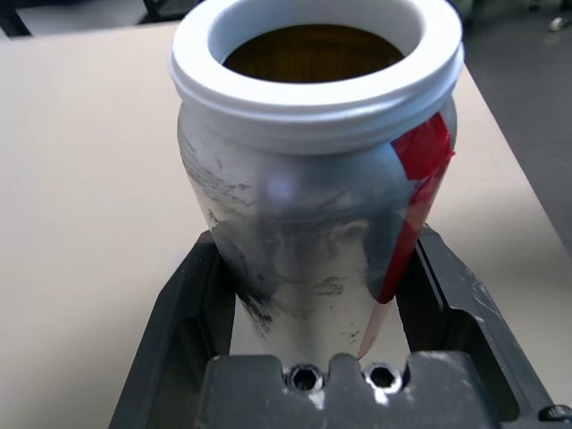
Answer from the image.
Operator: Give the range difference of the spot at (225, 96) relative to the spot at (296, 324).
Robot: -0.047 m
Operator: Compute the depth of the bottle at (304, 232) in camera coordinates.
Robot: 0.068 m
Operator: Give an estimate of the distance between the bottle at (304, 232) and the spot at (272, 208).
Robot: 0.008 m
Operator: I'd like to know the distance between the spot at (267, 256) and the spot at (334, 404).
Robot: 0.032 m
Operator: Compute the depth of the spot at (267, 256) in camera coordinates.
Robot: 0.078 m
